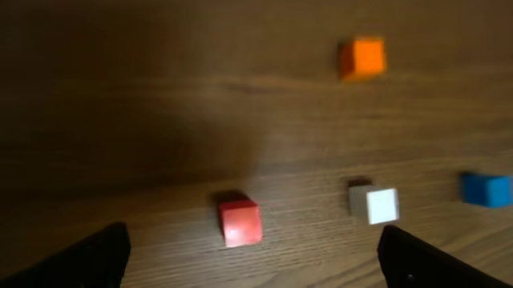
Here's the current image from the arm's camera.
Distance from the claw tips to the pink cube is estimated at 8.8 centimeters.
